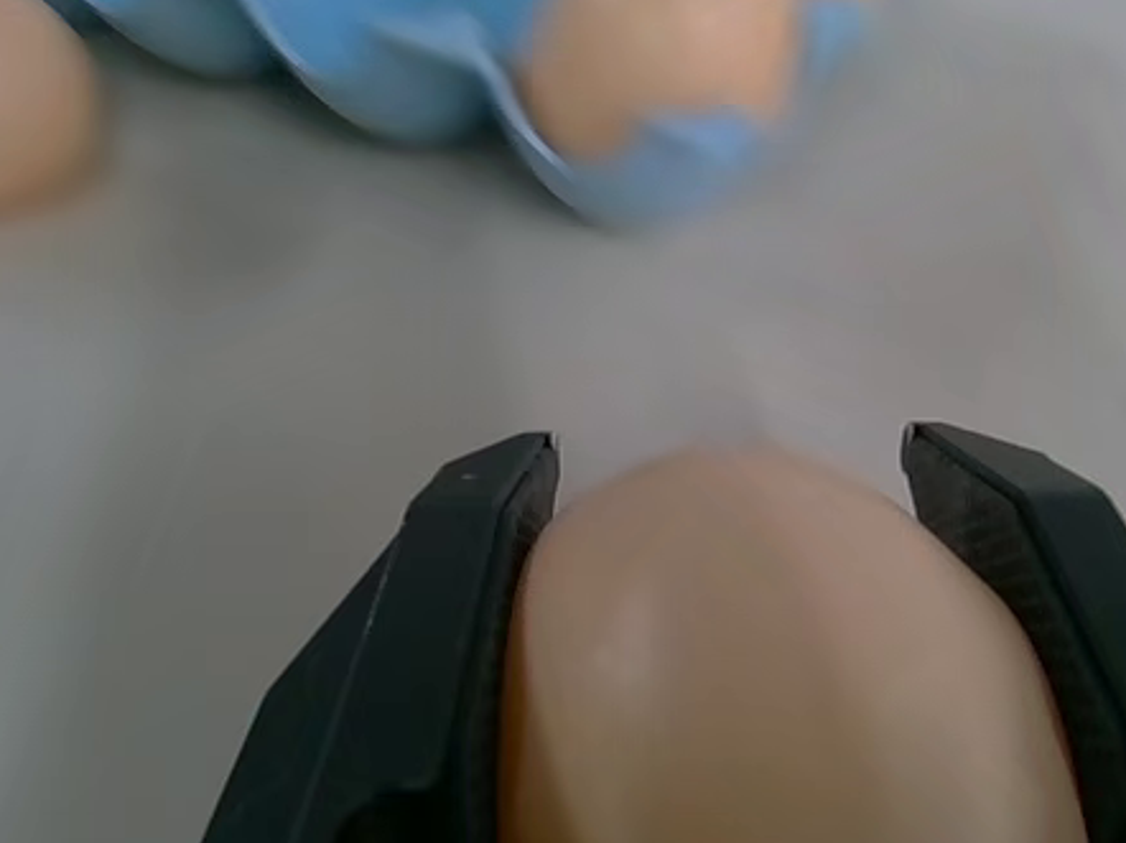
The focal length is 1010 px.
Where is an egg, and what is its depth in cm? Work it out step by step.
Position in the image: (783, 778)
Opposite edges: (503, 725), (1058, 725)
Size in the image = 1058 - 503 = 555 px
Real size ≈ 3.6 cm
Depth = focal length * real size / size in the image = 1010 * 3.6 / 555 = 6.6 cm
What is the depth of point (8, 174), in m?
0.16
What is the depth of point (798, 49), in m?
0.18
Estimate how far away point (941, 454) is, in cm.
9.3
